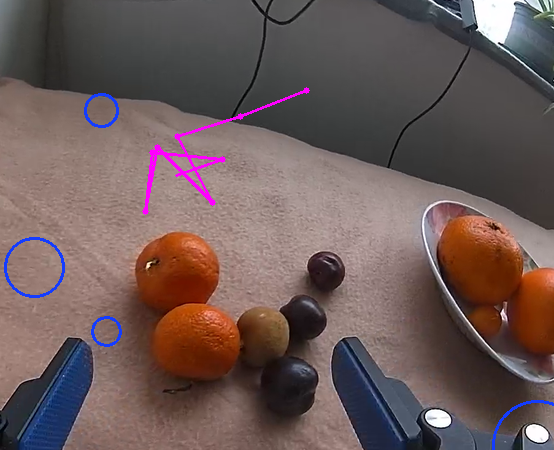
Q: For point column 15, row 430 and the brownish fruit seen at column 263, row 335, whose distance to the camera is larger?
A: the brownish fruit seen at column 263, row 335
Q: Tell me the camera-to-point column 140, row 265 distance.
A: approximately 16.7 centimeters
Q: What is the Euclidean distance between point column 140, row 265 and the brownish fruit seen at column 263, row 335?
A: approximately 6.6 centimeters
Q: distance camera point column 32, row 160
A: approximately 21.4 centimeters
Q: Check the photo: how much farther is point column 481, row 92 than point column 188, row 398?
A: approximately 34.4 centimeters
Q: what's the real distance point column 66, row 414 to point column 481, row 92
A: approximately 61.0 centimeters
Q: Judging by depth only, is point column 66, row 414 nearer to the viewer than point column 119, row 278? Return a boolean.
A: true
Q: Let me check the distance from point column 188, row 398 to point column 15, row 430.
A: approximately 9.6 centimeters
